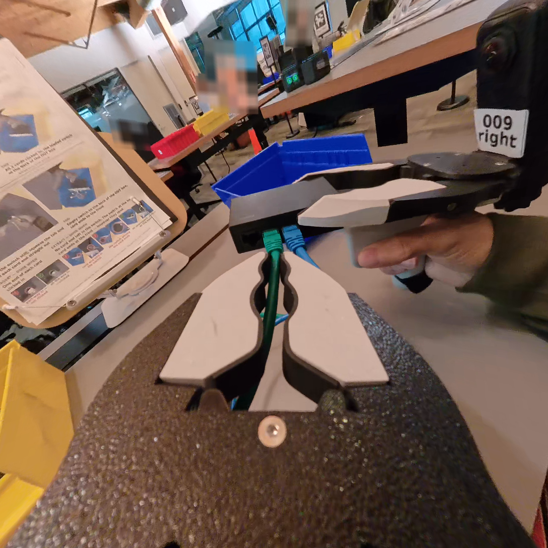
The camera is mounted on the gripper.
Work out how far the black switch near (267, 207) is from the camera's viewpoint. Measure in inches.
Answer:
That's 6.7 inches.
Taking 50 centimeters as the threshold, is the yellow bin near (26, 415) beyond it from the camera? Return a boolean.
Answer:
False
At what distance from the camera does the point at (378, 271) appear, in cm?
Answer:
Roughly 30.7 centimeters.
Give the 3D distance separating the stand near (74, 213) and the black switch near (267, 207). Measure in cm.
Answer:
Roughly 43.2 centimeters.
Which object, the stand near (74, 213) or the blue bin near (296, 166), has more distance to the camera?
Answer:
Farther: the blue bin
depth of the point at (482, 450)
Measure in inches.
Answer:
Roughly 6.4 inches from the viewpoint.
